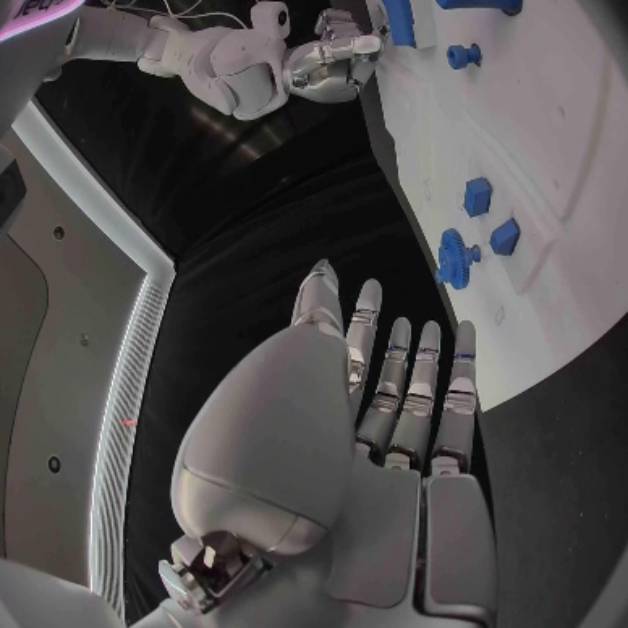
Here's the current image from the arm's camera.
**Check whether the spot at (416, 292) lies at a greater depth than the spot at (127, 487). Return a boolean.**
False

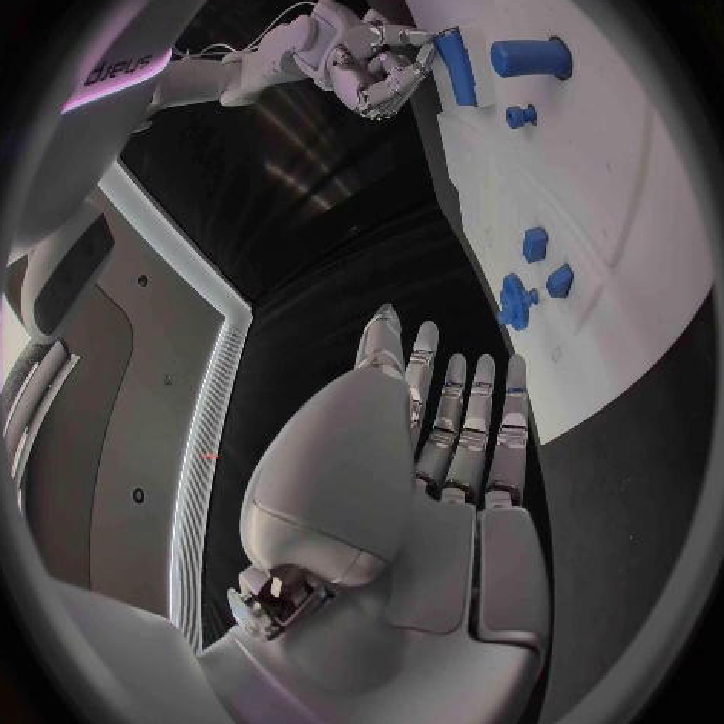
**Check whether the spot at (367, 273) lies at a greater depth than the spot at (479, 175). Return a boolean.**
True

